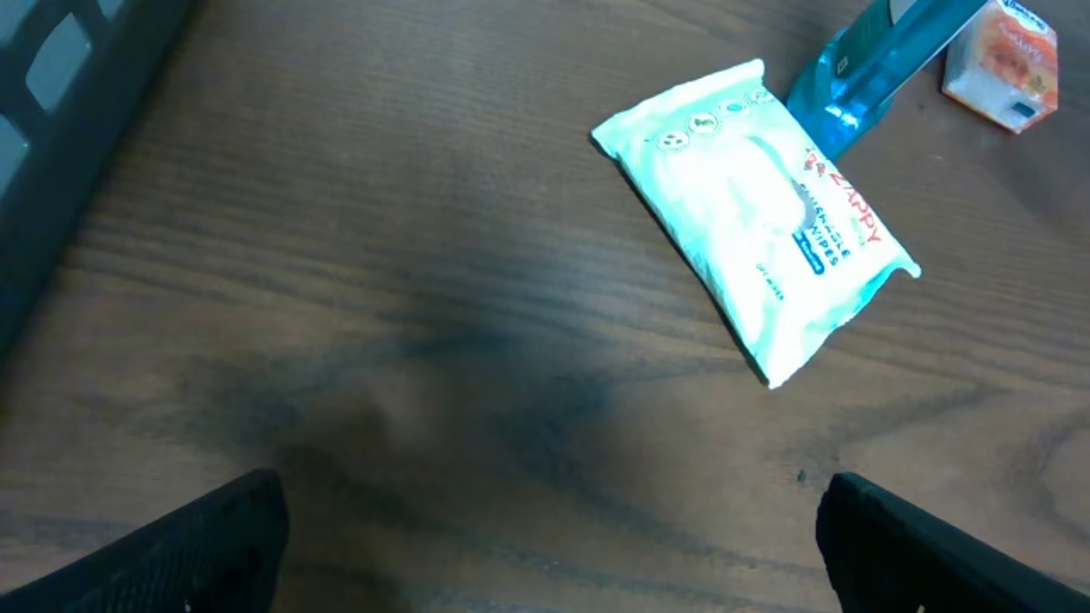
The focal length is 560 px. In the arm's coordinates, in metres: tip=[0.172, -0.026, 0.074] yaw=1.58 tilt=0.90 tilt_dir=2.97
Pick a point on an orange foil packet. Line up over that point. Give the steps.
Orange foil packet: pixel (1000, 79)
Going straight down, the gripper lands at: (481, 528)
Error right in the picture ≈ 0.263 m
Error up in the picture ≈ 0.228 m
Picture right, in the arm's axes = (cos(yaw), sin(yaw)) = (cos(1.58), sin(1.58)) = (-0.009, 1.000)
Picture up, in the arm's axes = (-sin(yaw), cos(yaw)) = (-1.000, -0.009)
Move = error right · picture right + error up · picture up = 0.263 · (-0.009, 1.000) + 0.228 · (-1.000, -0.009) = (-0.230, 0.261) m
New position = tip + move = (0.172, -0.026) + (-0.230, 0.261) = (-0.058, 0.235) m
Length of the move = √((-0.230)² + 0.261²) = 0.348 m
Lined up already (within 0.02 m)? 0.348 ≥ 0.02, so no
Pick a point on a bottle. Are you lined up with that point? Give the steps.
Bottle: pixel (903, 31)
Going straight down, the gripper lands at: (481, 528)
Error right in the picture ≈ 0.146 m
Error up in the picture ≈ 0.180 m
Picture right, in the arm's axes = (cos(yaw), sin(yaw)) = (cos(1.58), sin(1.58)) = (-0.009, 1.000)
Picture up, in the arm's axes = (-sin(yaw), cos(yaw)) = (-1.000, -0.009)
Move = error right · picture right + error up · picture up = 0.146 · (-0.009, 1.000) + 0.180 · (-1.000, -0.009) = (-0.181, 0.144) m
New position = tip + move = (0.172, -0.026) + (-0.181, 0.144) = (-0.009, 0.118) m
Length of the move = √((-0.181)² + 0.144²) = 0.231 m
Lined up (within 0.02 m)? 0.231 ≥ 0.02, so no
